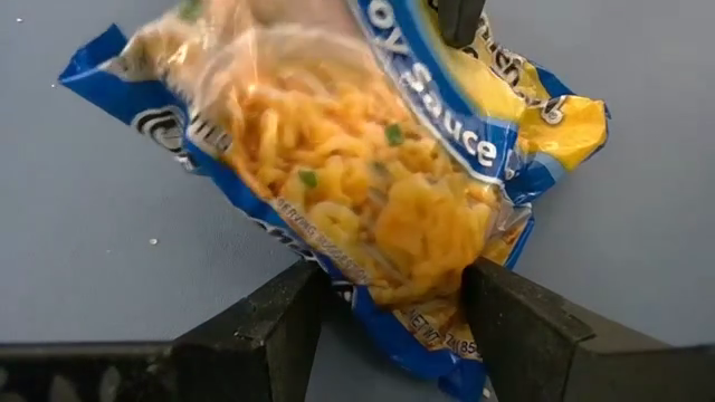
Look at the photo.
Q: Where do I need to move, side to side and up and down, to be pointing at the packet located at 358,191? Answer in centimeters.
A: 1.1 left / 3.0 up
